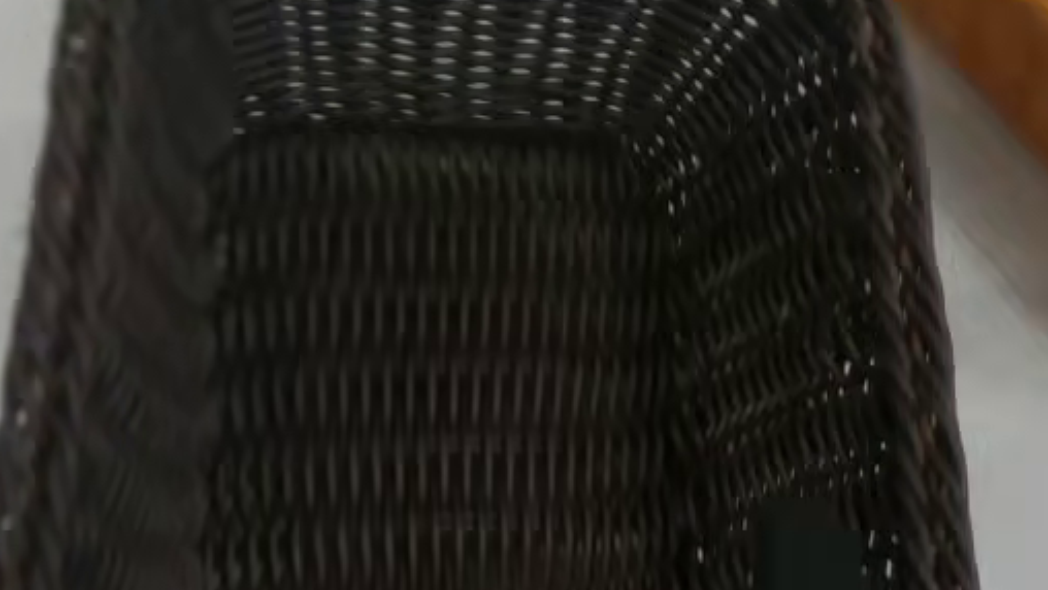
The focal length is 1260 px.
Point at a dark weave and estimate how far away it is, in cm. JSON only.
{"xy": [477, 256], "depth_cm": 38.1}
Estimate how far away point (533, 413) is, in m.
0.36
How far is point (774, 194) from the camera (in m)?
0.35
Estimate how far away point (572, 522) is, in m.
0.35
